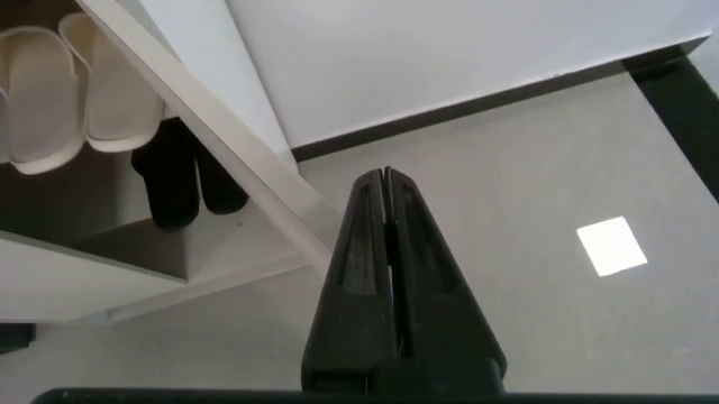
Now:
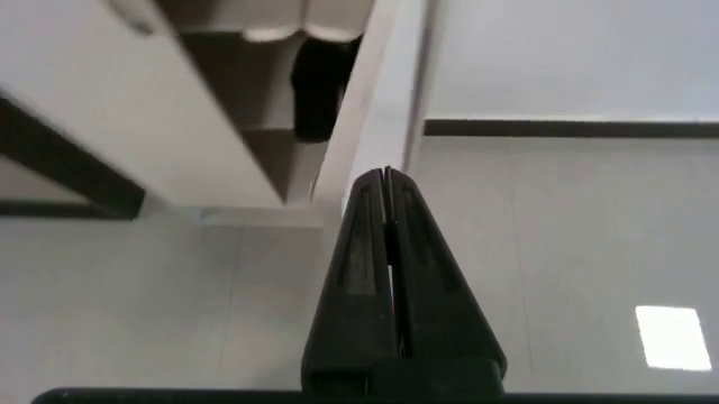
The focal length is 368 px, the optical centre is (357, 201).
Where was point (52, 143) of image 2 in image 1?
out of view
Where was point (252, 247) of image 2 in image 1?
[169, 336]
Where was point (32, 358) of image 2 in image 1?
out of view
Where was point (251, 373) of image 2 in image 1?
out of view
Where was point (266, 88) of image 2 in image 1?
[112, 183]
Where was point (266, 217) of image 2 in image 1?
[176, 298]
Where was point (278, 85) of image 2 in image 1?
[124, 177]
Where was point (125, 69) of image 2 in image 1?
out of view
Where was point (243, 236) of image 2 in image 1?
[156, 327]
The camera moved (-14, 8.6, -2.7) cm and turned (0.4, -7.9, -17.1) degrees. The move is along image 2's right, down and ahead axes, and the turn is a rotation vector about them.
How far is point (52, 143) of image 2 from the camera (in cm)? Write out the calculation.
Match in image 1: out of view, so can't triangulate
Depth by eye ≈ 79.7 cm
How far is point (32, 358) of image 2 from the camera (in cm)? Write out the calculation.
Match in image 1: out of view, so can't triangulate
Depth by eye ≈ 96.7 cm
